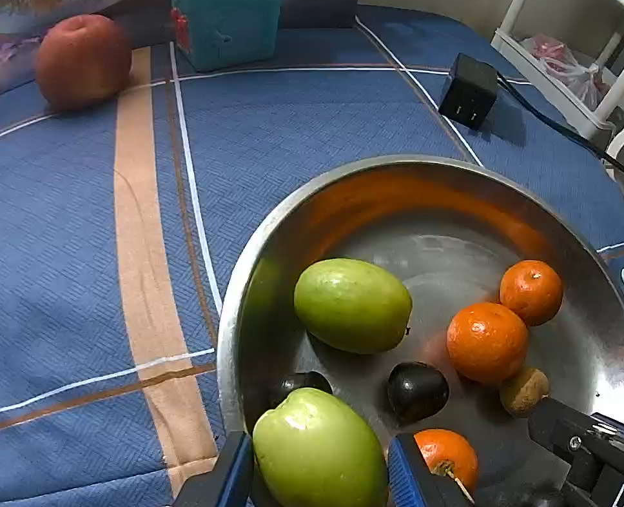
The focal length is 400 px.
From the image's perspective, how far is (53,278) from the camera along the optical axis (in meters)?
0.174

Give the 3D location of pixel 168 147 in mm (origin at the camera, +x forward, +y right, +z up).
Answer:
(233, -89, 70)

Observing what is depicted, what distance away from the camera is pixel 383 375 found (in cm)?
17.5

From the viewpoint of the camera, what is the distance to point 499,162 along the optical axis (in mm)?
282

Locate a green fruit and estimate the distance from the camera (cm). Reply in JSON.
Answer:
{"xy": [352, 306], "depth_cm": 15.3}

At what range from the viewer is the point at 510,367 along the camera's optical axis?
15.6 cm

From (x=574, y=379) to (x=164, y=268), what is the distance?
0.773 ft

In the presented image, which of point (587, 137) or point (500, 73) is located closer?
point (500, 73)

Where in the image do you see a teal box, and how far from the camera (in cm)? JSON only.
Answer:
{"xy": [229, 15], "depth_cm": 26.1}

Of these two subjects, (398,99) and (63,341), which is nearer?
(63,341)

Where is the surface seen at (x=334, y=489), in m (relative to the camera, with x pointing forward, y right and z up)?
(0.095, 0.006, -0.064)

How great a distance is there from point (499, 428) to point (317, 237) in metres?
0.132

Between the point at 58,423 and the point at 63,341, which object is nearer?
the point at 58,423

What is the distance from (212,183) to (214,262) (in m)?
0.053

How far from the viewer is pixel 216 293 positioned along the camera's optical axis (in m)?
0.184

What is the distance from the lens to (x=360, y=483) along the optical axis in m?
0.096

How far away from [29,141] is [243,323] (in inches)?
9.18

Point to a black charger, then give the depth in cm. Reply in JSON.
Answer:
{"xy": [468, 91], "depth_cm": 27.7}

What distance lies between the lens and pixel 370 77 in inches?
12.49

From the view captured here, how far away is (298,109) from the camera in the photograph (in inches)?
10.71

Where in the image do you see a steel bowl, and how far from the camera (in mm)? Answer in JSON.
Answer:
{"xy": [613, 309], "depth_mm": 187}
